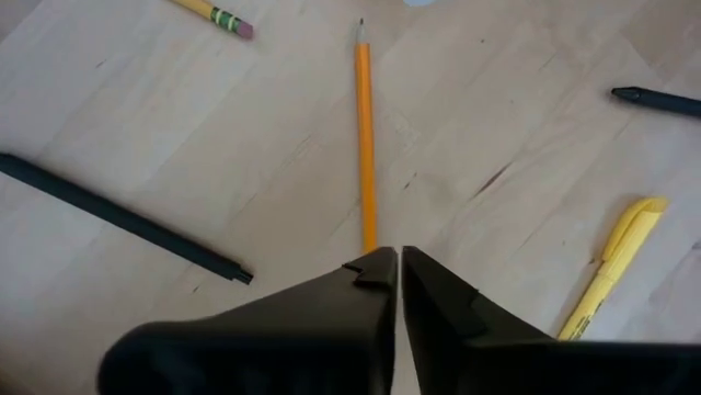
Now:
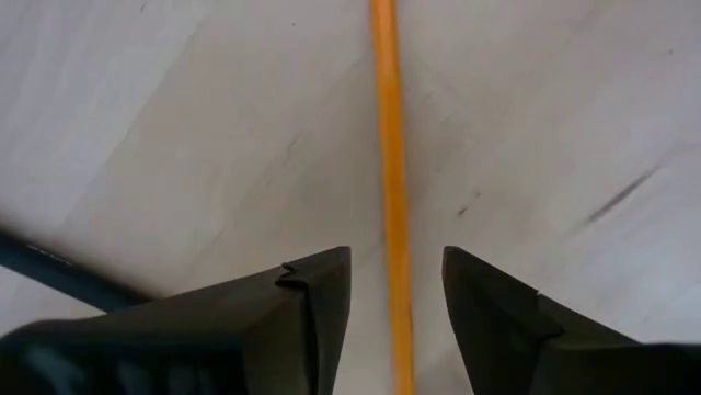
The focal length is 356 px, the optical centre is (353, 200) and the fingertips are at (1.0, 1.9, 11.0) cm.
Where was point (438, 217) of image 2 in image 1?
[392, 189]
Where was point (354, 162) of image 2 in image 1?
[341, 154]
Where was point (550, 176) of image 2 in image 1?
[457, 164]
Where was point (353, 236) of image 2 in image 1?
[337, 200]
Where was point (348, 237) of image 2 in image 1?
[335, 201]
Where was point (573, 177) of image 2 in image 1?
[470, 165]
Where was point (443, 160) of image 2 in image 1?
[395, 154]
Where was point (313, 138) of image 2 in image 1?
[317, 139]
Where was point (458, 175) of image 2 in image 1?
[404, 163]
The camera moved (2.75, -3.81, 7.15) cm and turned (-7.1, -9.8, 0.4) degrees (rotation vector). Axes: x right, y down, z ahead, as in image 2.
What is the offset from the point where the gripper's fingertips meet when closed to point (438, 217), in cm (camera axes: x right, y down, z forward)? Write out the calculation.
In image 1: (392, 189)
Lens distortion: small
Corrected for the turn = (392, 189) rotated by (7.1, 9.8, -0.4) degrees = (456, 143)
Disparity in y = 143 - 217 = -74 px
Pixels from centre = 143 - 200 = -57 px
Depth = (focal length * move down - pixels from centre * move ahead) / disparity = (356 * (-3.81) - (-57) * 7.15) / (-74) = (-1356.36 - (-407.55)) / (-74) = -948.81 / (-74) = 12.8 cm
Right of the camera = (x - centre x) * depth / focal length = (438 - 353) * 12.8 / 356 = 3.1 cm
Down from the camera = (y - centre y) * depth / focal length = (217 - 200) * 12.8 / 356 = 0.6 cm
Offset = (right, down, depth) - fingertips = (3.1, 0.6, 12.8) - (1.0, 1.9, 11.0) = (2.1, -1.3, 1.8) cm
Between the fingers? no
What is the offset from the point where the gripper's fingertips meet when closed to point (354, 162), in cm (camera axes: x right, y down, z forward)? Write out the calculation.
In image 1: (341, 154)
Lens distortion: small
Corrected for the turn = (341, 154) rotated by (7.1, 9.8, -0.4) degrees = (402, 107)
Disparity in y = 107 - 162 = -55 px
Pixels from centre = 107 - 200 = -93 px
Depth = (focal length * move down - pixels from centre * move ahead) / disparity = (356 * (-3.81) - (-93) * 7.15) / (-55) = (-1356.36 - (-664.95)) / (-55) = -691.41 / (-55) = 12.6 cm
Right of the camera = (x - centre x) * depth / focal length = (354 - 353) * 12.6 / 356 = 0.0 cm
Down from the camera = (y - centre y) * depth / focal length = (162 - 200) * 12.6 / 356 = -1.3 cm
Offset = (right, down, depth) - fingertips = (0.0, -1.3, 12.6) - (1.0, 1.9, 11.0) = (-1.0, -3.2, 1.6) cm
Between the fingers? no
